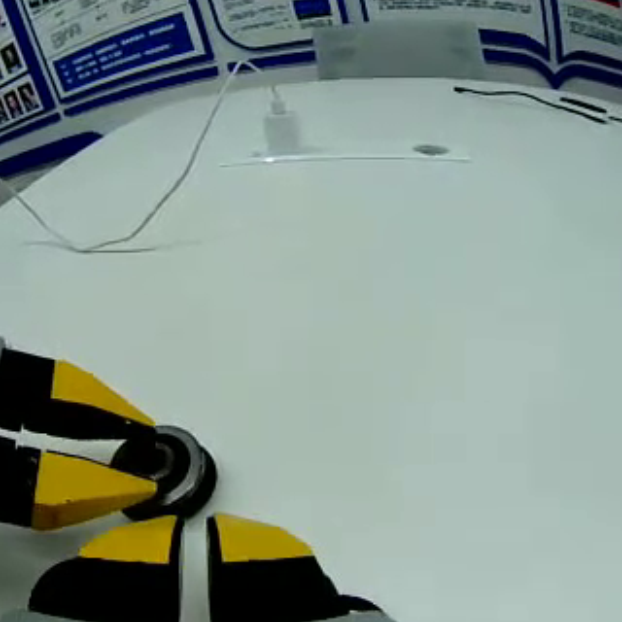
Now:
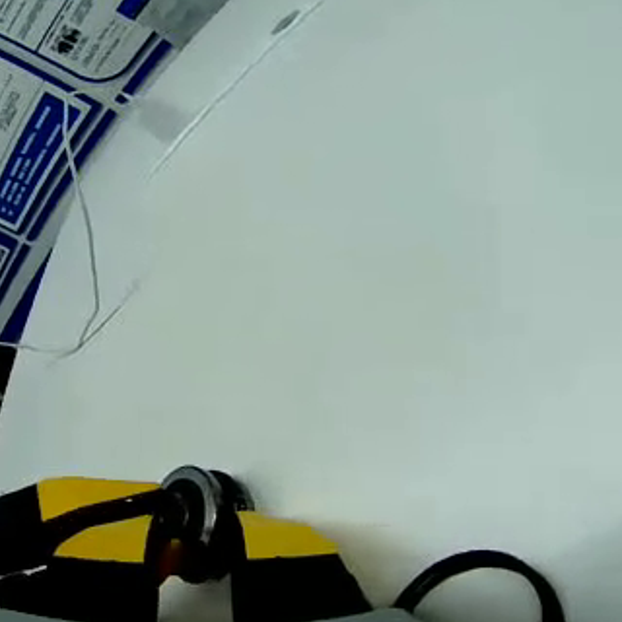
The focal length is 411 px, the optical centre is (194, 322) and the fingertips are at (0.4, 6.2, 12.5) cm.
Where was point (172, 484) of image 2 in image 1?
[164, 434]
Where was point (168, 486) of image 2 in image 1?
[160, 433]
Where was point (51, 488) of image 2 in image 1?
[66, 372]
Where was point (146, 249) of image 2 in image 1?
[209, 226]
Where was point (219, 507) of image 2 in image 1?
[200, 479]
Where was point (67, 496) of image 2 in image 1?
[79, 388]
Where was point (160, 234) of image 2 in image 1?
[230, 225]
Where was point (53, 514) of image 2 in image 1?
[62, 396]
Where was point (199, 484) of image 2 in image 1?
[189, 451]
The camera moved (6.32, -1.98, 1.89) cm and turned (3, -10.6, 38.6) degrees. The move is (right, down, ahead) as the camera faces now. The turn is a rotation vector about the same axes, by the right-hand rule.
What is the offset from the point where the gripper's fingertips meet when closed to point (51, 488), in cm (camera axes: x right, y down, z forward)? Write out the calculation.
In image 1: (66, 372)
Lens distortion: too large to triangulate
Estimated depth ≈ 14.2 cm
Right of the camera ≈ -5.5 cm
Down from the camera ≈ 6.4 cm
From the fingertips = (right, down, depth) − fingertips = (-5.5, 6.4, 14.2) − (0.4, 6.2, 12.5) = (-5.9, 0.2, 1.7) cm
Would closing now pinch that exact spot? no
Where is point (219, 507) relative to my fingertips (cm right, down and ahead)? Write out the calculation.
In image 1: (200, 479)
Lens distortion: significant, but it mostly cancels in the depth
Corrected for the turn = (200, 479) rotated by (-3, 10.6, -38.6) degrees = (384, 444)
Disparity in x = 384 − 219 = 165 px
Pixels from centre = 384 − 194 = 190 px
Depth = (focal length × move right − pixels from centre × move ahead) ÷ disparity = (411 × 6.32 − 190 × 1.89) ÷ 165 = (2597.52 − 359.1) ÷ 165 = 2238.42 ÷ 165 = 13.6 cm
Right of the camera ≈ 0.9 cm
Down from the camera ≈ 6.6 cm
From the fingertips = (right, down, depth) − fingertips = (0.9, 6.6, 13.6) − (0.4, 6.2, 12.5) = (0.5, 0.4, 1.1) cm
Would closing now pinch that exact spot? maybe
